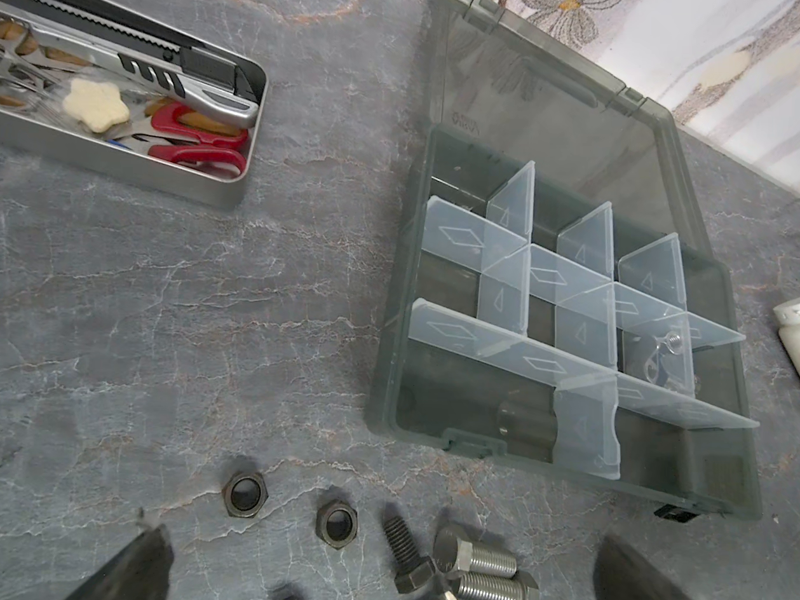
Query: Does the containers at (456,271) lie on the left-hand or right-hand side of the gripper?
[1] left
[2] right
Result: 2
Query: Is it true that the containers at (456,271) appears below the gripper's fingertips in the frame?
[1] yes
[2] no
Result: 2
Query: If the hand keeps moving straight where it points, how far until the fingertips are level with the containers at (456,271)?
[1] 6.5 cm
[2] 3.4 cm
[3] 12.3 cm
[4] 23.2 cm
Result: 4
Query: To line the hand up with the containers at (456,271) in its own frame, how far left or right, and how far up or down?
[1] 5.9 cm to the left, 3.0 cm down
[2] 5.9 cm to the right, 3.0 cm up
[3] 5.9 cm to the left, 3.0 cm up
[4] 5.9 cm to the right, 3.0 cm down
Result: 4
